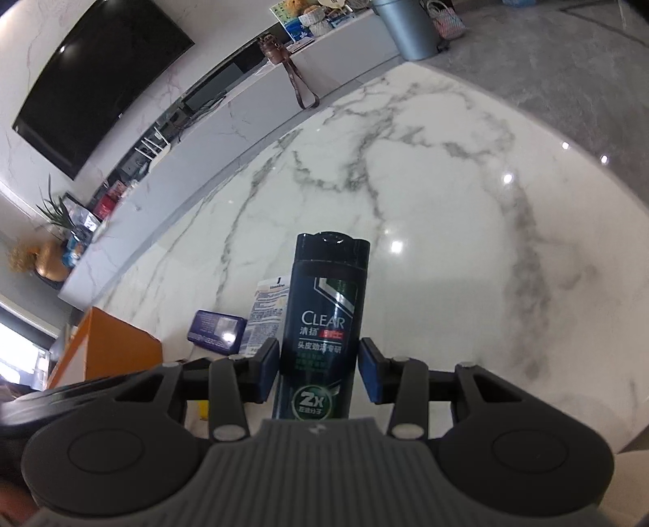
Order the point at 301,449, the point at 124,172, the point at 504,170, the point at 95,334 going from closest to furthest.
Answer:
1. the point at 301,449
2. the point at 504,170
3. the point at 95,334
4. the point at 124,172

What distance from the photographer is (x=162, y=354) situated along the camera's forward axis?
361 mm

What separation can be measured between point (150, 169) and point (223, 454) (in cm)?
188.3

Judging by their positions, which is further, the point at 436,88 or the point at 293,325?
the point at 436,88

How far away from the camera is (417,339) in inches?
8.05

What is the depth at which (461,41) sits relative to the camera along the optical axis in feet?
3.684

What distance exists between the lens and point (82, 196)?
1.649 meters

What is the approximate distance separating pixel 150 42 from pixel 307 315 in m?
1.787

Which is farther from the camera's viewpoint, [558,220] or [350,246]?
[558,220]

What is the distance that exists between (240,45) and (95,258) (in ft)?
5.680

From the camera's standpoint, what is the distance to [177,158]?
1497 millimetres

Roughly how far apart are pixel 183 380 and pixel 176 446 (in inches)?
1.31

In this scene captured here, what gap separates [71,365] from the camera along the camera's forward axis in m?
0.327

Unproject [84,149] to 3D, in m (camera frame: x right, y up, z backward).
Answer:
(-1.459, 0.770, -1.356)

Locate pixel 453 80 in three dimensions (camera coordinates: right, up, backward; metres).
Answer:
(0.187, 0.269, -0.331)

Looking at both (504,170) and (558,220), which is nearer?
(558,220)

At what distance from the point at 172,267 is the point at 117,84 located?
5.042 feet

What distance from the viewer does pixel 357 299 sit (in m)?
0.141

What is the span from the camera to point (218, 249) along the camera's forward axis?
40.6 centimetres

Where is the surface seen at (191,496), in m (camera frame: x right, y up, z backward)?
(-0.021, -0.037, -0.037)

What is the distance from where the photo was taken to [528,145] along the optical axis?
22.3 cm

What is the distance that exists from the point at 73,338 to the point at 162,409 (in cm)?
38.9

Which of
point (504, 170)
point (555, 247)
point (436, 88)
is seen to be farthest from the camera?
point (436, 88)
